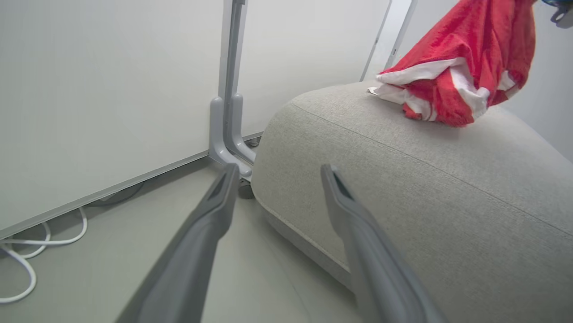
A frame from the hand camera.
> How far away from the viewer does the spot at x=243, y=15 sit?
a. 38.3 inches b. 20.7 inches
b. 20.7 inches
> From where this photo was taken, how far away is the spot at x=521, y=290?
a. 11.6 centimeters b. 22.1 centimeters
b. 22.1 centimeters
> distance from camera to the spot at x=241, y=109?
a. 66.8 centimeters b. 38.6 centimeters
a. 66.8 centimeters
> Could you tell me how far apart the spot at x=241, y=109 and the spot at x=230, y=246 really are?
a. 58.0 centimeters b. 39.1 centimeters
b. 39.1 centimeters
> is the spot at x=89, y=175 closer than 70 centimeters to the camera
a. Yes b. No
a. Yes
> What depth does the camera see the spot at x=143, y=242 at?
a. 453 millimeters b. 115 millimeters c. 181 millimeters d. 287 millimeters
a. 453 millimeters
